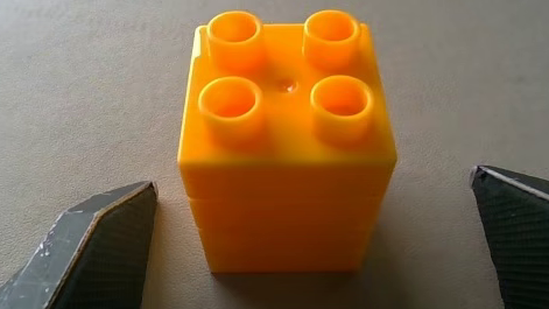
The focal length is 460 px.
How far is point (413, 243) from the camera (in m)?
0.098
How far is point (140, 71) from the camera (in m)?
0.132
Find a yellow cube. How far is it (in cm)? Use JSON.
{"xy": [286, 139], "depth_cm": 6.9}
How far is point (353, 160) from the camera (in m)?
0.067
